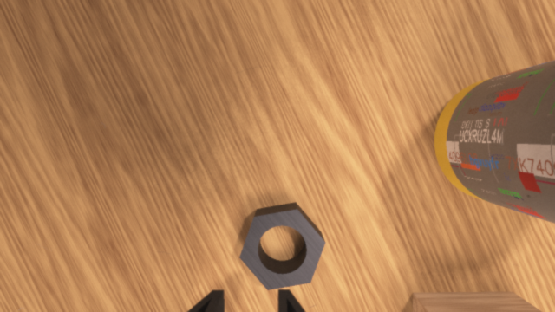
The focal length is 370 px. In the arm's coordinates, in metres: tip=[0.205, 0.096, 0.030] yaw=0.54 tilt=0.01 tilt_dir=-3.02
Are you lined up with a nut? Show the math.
Nut: at (283, 269)
Spot straight below the gripper: (263, 238)
Error right in the image ≈ 0.011 m
Error up in the image ≈ -0.013 m
Image right, in the arm's axes = (cos(yaw), sin(yaw)) = (cos(0.54), sin(0.54)) = (0.858, 0.514)
Image up, in the arm's axes = (-sin(yaw), cos(yaw)) = (-0.514, 0.858)
Move = error right * image right + error up * image up = 0.011 * (0.858, 0.514) + (-0.013) * (-0.514, 0.858) = (0.016, -0.005) m
Goal = tip + move = (0.205, 0.096) + (0.016, -0.005) = (0.221, 0.091) m
Length of the move = sqrt(0.016^2 + (-0.005)^2) = 0.017 m
Lined up (within 0.02 m)? 0.017 < 0.02, so yes
